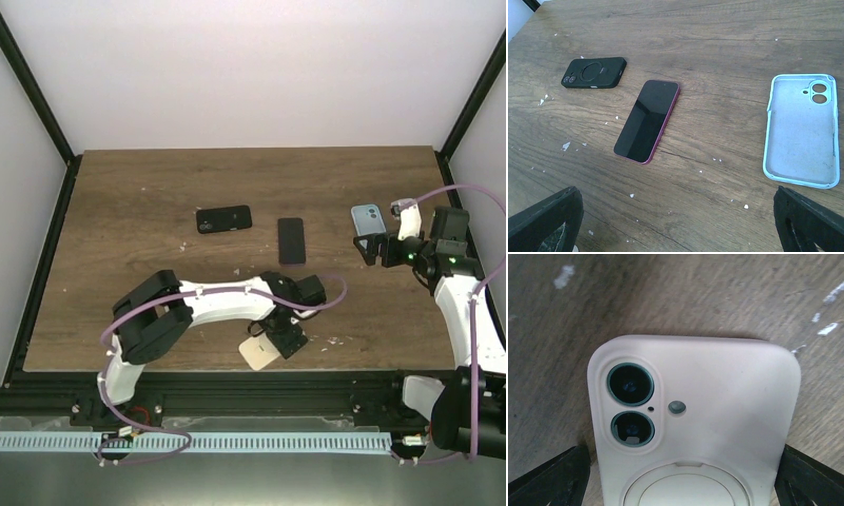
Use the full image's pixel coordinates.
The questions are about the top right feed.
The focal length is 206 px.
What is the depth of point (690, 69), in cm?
36.7
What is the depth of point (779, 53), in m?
0.321
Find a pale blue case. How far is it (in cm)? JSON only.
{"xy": [801, 136], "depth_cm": 25.4}
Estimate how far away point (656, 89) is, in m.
0.357
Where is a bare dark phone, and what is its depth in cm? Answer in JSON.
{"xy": [648, 121], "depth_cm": 33.5}
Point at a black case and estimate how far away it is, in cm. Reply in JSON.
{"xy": [594, 72], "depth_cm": 43.2}
